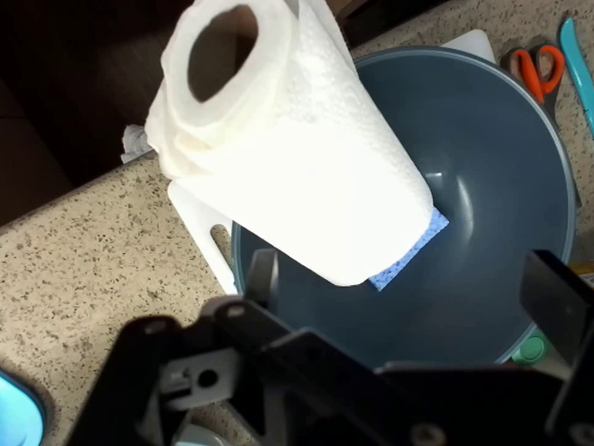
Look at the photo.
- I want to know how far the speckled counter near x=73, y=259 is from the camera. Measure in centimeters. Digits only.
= 44.5
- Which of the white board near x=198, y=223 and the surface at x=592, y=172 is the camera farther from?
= surface at x=592, y=172
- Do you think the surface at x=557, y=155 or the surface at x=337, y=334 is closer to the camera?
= surface at x=557, y=155
